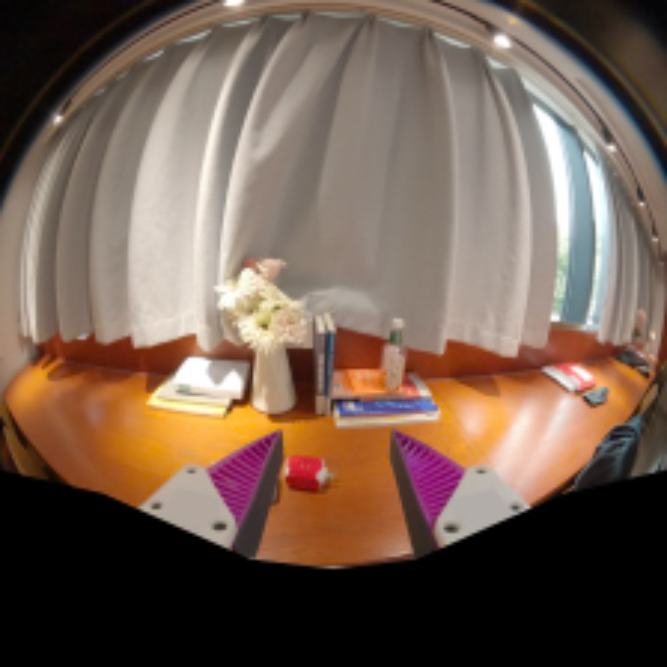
Need depth of the spot at x=162, y=180 from the camera. Answer in mm.

509 millimeters.

Relative to the camera, is the spot at x=236, y=442 nearer than the spot at x=183, y=308? Write 1 for yes and 0 for no.

1

The spot at x=168, y=439 closer than the spot at x=153, y=486? Write 1 for yes and 0 for no.

0

At what distance from the camera does the spot at x=200, y=358 appear in mm?

Looks like 771 millimeters.

the spot at x=290, y=385 further than 1500 millimeters from cam
Write 1 for yes and 0 for no.

0

How far is it from the spot at x=162, y=180 over to the spot at x=200, y=358 in mm?

Close to 579 millimeters.

